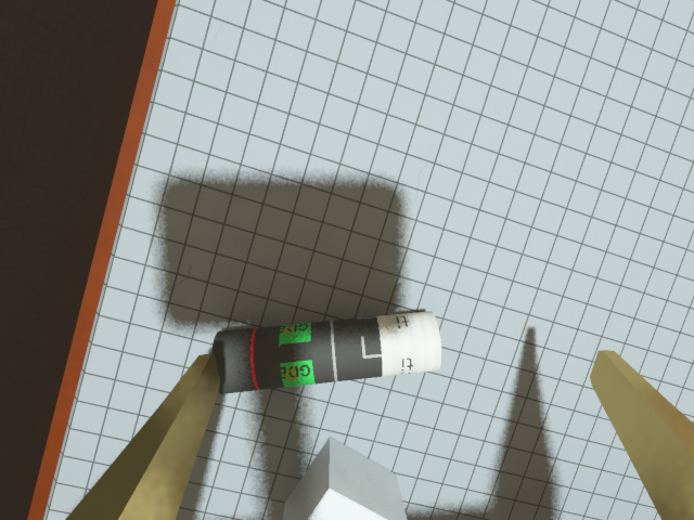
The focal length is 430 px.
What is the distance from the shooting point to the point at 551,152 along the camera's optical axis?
135mm

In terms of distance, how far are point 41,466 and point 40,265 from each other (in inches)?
16.39

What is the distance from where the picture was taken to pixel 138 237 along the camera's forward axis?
0.14 m

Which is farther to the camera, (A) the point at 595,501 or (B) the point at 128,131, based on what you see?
(B) the point at 128,131

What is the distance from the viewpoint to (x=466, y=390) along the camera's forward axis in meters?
0.14

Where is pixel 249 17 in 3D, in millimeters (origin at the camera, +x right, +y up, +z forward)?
(-28, 70, 128)

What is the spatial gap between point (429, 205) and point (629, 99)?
0.07 meters

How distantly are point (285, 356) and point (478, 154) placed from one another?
86 millimetres

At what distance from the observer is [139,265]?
0.14 m

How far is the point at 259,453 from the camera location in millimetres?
145

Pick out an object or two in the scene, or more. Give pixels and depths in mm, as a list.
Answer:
- battery [326, 351]: 123 mm
- cube [345, 489]: 123 mm

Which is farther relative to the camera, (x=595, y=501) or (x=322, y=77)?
(x=595, y=501)

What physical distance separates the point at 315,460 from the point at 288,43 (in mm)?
131

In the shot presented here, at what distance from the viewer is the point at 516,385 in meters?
0.14

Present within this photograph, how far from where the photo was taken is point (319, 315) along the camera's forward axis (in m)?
0.14

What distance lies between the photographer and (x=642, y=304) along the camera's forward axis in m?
0.14

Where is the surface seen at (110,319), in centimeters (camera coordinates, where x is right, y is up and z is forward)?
(-7.2, -1.8, 13.8)
